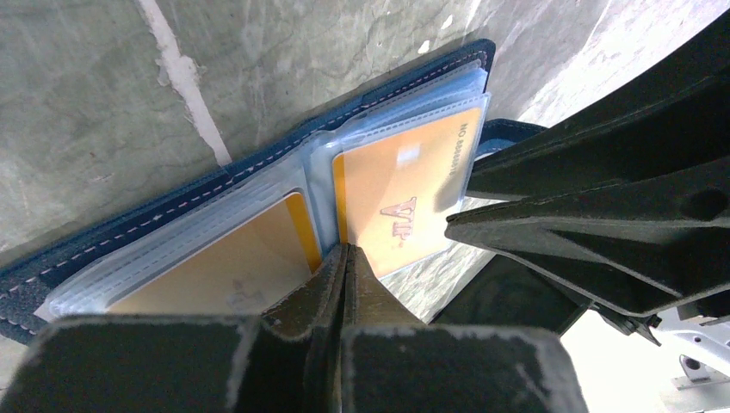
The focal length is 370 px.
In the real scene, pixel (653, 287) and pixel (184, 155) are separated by 0.160 meters, point to point.
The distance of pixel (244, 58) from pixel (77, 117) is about 0.034 meters.
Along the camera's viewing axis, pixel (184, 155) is 0.087 meters out.
